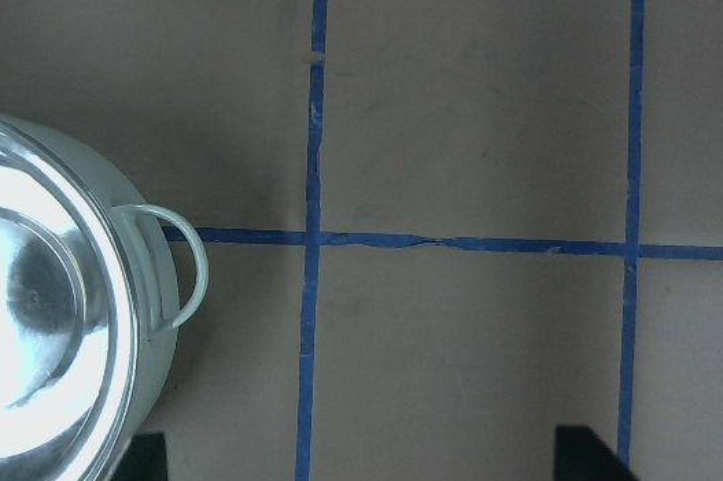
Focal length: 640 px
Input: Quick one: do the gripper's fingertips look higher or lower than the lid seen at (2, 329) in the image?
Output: In the image, the gripper's fingertips appear lower than the lid seen at (2, 329).
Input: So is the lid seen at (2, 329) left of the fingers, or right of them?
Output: From what I can see, left.
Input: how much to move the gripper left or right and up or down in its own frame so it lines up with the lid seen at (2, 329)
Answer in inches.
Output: Go 8.2 inches left and 1.7 inches down.
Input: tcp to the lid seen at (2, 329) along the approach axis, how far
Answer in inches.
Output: 9.6 inches in the pointing direction.
